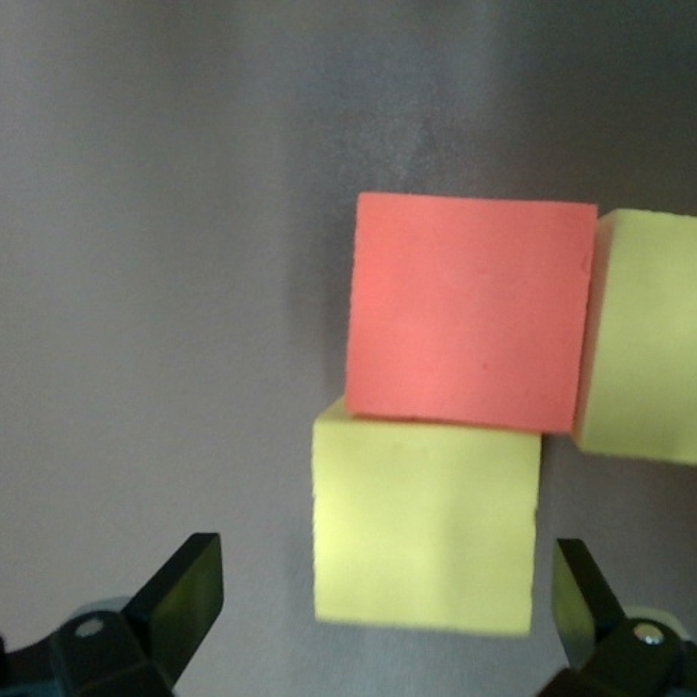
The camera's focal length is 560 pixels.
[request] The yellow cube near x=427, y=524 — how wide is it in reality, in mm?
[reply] 62
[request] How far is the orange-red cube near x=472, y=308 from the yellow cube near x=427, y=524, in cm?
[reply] 6.1
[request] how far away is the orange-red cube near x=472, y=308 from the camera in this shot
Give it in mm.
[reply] 146
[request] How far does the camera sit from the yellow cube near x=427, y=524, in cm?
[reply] 15.6
